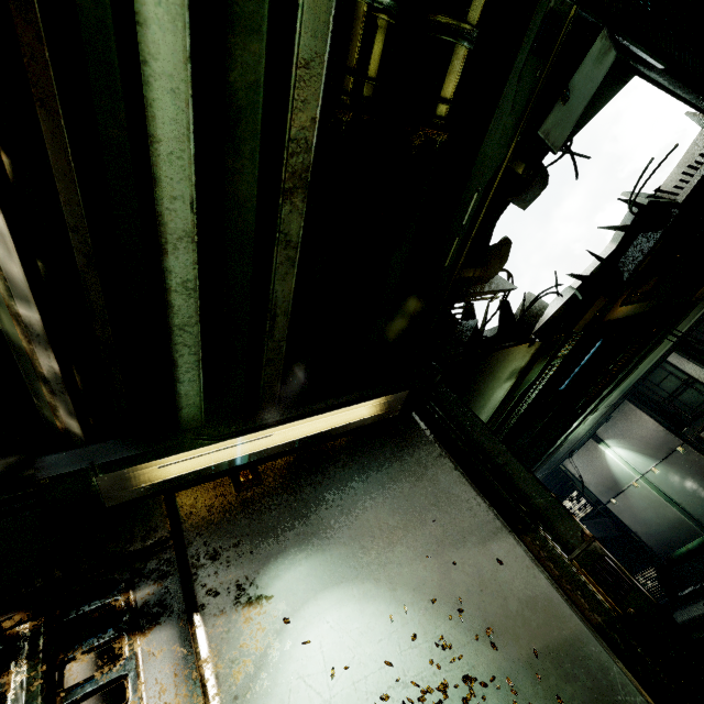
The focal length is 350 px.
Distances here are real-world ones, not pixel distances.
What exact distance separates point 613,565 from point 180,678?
7.12 ft

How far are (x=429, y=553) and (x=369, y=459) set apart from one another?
0.59 metres

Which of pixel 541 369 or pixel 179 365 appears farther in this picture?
pixel 541 369

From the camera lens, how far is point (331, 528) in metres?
1.76

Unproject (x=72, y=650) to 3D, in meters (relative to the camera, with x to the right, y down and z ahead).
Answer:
(-0.98, 1.04, 1.23)

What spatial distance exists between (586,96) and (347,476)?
2652mm

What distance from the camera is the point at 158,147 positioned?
0.89 metres

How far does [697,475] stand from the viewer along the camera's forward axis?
9625mm

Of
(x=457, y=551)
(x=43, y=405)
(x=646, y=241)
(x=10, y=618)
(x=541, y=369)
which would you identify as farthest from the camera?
(x=541, y=369)

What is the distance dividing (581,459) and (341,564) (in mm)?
13518

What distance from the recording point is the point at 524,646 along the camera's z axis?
5.09 ft

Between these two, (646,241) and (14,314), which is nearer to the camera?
(14,314)

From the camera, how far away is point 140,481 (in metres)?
1.58

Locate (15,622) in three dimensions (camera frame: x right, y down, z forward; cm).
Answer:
(-117, 94, 123)

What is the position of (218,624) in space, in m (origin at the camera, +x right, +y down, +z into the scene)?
(-0.52, 1.06, 1.37)

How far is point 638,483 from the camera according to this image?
10.9 m

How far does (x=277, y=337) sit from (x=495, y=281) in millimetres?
2372

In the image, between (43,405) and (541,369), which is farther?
(541,369)

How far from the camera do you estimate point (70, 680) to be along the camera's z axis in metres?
1.18

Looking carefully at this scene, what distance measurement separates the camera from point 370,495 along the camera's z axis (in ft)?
6.40

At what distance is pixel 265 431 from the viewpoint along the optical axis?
1810 mm

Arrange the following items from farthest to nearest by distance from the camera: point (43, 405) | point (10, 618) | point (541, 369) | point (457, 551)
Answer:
point (541, 369), point (457, 551), point (43, 405), point (10, 618)

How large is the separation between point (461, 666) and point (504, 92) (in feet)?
8.77
